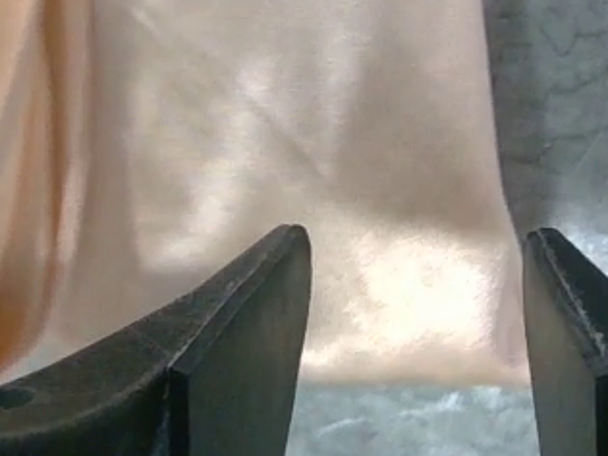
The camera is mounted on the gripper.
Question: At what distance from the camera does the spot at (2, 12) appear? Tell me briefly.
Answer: 8.7 inches or so.

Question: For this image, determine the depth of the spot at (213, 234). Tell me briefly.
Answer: Roughly 8.9 inches.

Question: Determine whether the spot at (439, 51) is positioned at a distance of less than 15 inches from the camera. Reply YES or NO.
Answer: YES

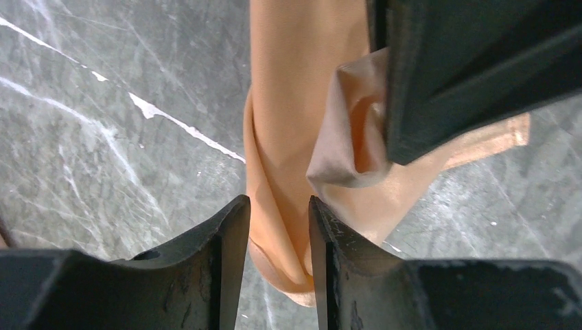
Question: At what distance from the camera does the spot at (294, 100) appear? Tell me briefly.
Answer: 6.1 inches or so.

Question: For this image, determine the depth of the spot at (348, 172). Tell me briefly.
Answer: Roughly 4.7 inches.

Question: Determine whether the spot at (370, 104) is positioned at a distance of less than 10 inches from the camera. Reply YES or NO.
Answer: YES

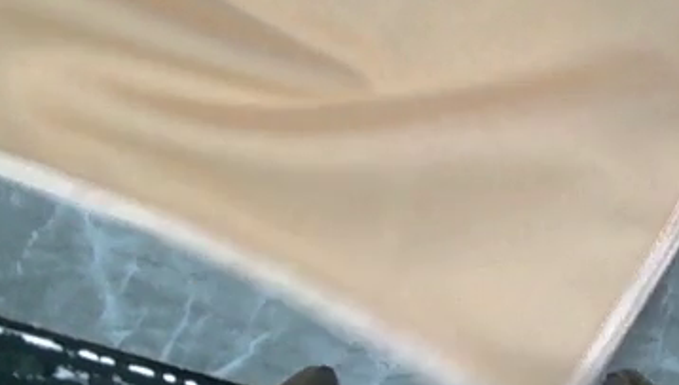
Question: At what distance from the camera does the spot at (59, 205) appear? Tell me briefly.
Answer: 12.3 inches or so.

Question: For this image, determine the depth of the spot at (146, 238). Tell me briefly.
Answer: Roughly 12.0 inches.

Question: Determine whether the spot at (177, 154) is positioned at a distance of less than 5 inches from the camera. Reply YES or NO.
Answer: NO

